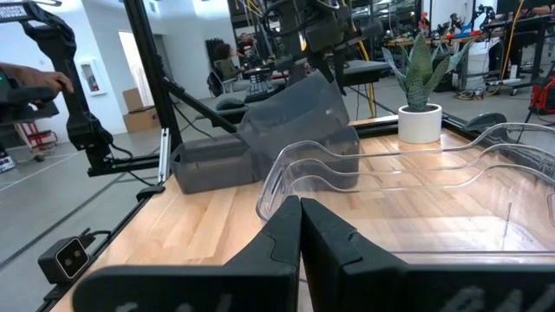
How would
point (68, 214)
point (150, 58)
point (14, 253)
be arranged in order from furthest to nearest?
point (68, 214) > point (14, 253) > point (150, 58)

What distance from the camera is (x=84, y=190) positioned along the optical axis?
2.943m

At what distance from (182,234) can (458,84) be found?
15.842 feet

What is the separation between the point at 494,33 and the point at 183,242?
503.5 cm

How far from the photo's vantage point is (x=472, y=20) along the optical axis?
3978 mm

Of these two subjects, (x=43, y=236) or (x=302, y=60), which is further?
(x=43, y=236)

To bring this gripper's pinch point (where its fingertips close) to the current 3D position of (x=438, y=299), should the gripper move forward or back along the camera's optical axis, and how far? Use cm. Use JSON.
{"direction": "back", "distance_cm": 7.4}

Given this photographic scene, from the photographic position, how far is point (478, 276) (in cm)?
3.5

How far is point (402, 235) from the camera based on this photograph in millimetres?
382

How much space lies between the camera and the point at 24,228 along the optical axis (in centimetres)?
235.2

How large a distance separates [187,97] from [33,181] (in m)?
3.891

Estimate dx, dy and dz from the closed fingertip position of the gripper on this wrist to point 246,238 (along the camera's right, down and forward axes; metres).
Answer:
(-0.055, 0.106, 0.320)

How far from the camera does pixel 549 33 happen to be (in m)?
3.559

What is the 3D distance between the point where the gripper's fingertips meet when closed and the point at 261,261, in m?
0.052

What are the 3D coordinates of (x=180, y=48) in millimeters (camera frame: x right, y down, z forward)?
(-1673, -1909, 4920)

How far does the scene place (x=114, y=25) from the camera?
4.881m

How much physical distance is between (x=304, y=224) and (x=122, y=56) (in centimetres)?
594.8

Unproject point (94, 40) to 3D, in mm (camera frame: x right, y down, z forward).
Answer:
(-2923, -1894, 4492)

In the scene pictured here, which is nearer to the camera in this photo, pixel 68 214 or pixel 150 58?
pixel 150 58

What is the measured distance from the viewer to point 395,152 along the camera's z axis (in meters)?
0.630

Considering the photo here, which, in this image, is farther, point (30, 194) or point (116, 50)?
point (116, 50)

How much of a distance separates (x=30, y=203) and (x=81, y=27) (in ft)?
9.987

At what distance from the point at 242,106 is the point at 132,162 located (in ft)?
1.487

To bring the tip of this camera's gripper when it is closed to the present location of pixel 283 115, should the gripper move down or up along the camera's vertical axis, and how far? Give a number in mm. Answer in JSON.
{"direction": "up", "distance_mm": 96}

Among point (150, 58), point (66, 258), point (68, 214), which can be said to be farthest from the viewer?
point (68, 214)

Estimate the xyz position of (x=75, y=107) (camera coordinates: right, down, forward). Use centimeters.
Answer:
(-51.3, -12.9, 71.0)

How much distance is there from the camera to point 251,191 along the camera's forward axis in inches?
22.73
